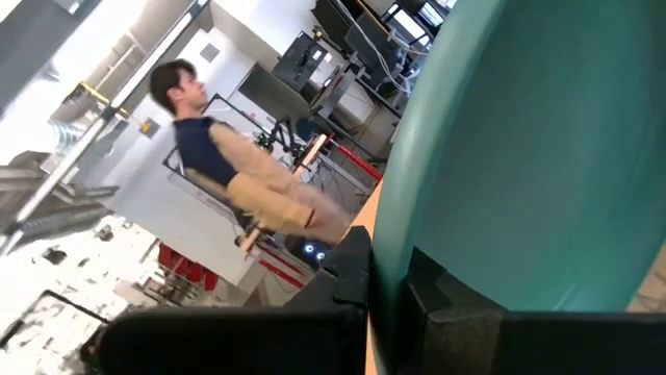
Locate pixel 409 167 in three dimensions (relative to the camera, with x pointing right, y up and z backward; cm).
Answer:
(1.6, 0.5, -7.2)

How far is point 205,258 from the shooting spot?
5212 millimetres

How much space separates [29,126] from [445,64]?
3.51m

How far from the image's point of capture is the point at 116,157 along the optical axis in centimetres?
487.4

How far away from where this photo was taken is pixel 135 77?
10.347 ft

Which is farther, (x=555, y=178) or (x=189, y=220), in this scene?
(x=189, y=220)

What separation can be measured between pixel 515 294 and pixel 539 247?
0.083 feet

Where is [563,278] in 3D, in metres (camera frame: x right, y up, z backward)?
(0.119, -0.046, -0.175)

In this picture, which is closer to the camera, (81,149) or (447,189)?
(447,189)

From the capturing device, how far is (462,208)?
0.428 ft

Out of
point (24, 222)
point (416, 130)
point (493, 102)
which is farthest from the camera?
point (24, 222)

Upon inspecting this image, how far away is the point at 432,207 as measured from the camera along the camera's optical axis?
0.398ft

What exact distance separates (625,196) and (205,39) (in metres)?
5.50

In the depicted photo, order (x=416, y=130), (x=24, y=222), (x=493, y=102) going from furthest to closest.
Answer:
(x=24, y=222) > (x=493, y=102) > (x=416, y=130)

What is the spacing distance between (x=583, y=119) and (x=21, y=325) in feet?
13.35

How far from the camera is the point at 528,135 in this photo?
0.13 meters

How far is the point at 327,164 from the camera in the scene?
3.37m

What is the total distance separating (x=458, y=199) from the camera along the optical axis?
0.421 feet

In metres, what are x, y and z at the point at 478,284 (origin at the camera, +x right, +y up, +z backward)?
(0.062, -0.041, -0.147)

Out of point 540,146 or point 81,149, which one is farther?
point 81,149

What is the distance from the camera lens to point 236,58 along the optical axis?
489.6 cm

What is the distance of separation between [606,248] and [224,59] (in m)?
5.38

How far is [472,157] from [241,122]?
3617 millimetres
